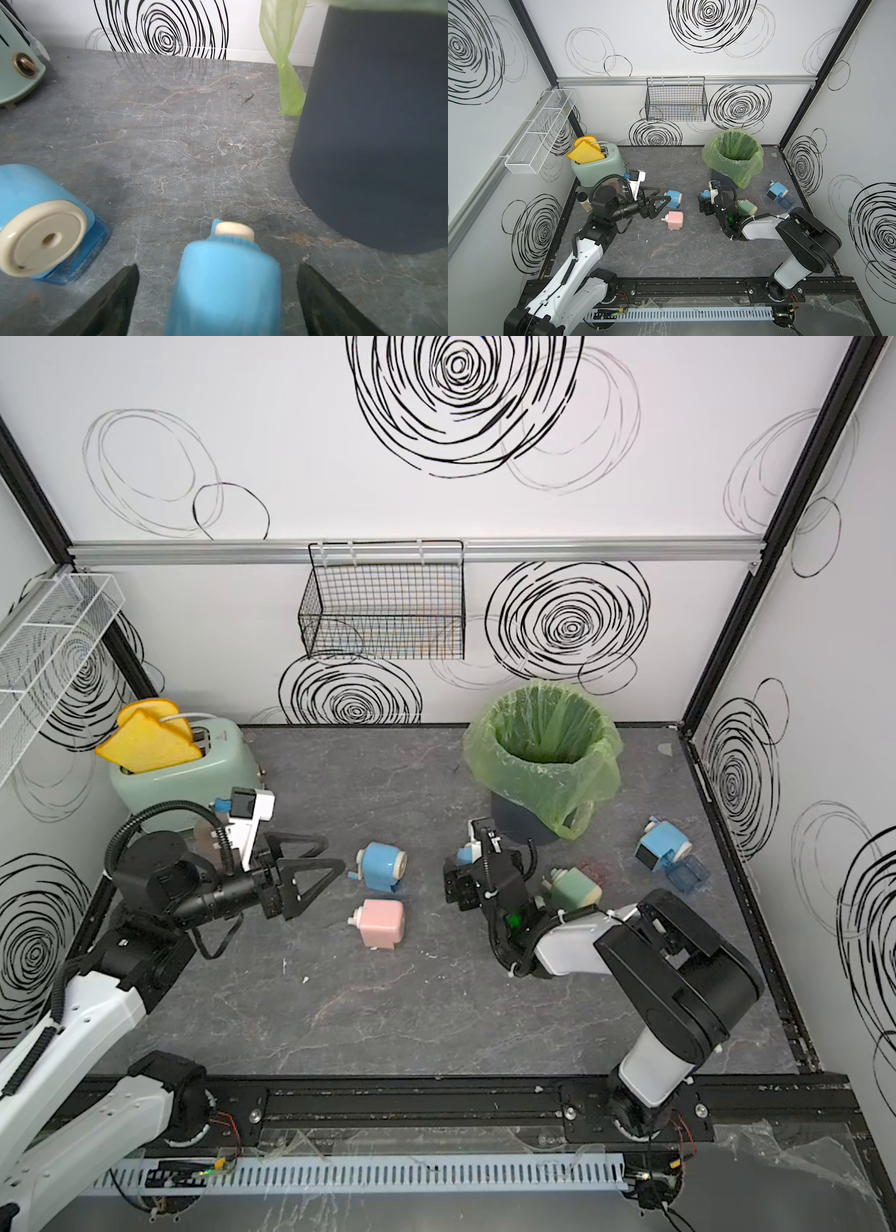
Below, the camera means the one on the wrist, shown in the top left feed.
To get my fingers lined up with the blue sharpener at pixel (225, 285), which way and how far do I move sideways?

3 millimetres right

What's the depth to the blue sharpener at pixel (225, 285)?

roughly 84 millimetres

